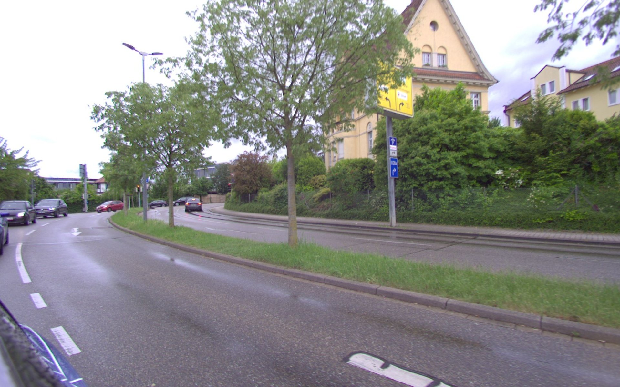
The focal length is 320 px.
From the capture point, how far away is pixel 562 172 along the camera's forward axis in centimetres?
1397

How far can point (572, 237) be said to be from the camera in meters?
10.7

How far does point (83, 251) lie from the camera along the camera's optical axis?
950 cm

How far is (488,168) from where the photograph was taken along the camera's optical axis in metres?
15.3

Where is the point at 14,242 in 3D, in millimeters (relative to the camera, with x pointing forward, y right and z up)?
(11850, -10684, -1781)

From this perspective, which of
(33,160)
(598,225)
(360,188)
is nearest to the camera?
(598,225)

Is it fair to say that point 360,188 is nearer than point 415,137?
No

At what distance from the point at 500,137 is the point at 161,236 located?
15736mm

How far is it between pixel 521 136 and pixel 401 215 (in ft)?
21.2

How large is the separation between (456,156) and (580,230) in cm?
540

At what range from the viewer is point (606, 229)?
11260mm

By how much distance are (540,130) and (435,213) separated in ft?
19.1

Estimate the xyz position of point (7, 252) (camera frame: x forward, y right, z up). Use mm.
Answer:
(9545, -8811, -1725)

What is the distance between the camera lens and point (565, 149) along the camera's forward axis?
13714mm

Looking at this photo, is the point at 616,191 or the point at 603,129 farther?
the point at 603,129

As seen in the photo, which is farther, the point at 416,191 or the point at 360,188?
the point at 360,188

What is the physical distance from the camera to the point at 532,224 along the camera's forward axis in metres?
12.6

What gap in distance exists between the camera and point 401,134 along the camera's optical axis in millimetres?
17353

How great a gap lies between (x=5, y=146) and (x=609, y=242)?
47235 millimetres

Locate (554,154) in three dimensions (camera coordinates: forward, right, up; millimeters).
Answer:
(13719, 10631, 1555)

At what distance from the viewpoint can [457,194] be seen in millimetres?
15519

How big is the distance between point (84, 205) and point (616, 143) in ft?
249

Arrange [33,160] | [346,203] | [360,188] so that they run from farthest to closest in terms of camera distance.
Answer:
[33,160] → [360,188] → [346,203]
